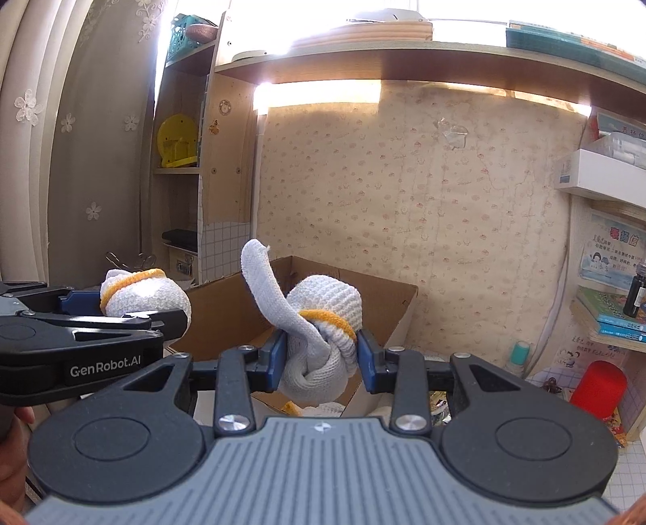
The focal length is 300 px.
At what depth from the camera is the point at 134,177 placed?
532mm

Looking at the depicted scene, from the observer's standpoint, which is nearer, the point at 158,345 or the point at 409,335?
the point at 158,345

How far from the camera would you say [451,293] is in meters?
0.456

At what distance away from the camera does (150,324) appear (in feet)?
0.446

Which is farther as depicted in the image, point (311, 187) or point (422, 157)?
point (311, 187)

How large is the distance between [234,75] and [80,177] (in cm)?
35.7

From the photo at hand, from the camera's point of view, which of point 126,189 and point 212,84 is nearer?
point 212,84

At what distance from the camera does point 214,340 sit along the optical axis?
15.14 inches

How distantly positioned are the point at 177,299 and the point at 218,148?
16.57 inches

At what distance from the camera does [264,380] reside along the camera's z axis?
0.092 metres

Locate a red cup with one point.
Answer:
(599, 387)

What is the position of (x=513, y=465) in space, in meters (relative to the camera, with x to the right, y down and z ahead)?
(0.034, 0.036, 0.037)

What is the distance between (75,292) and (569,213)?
557mm

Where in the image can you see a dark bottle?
(638, 288)

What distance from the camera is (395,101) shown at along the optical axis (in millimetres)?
428

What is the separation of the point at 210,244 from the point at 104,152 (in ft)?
0.968

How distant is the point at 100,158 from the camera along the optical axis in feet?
1.441

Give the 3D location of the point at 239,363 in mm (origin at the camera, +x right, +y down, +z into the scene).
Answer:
(-26, 30, 85)

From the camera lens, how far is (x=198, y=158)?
0.522 meters
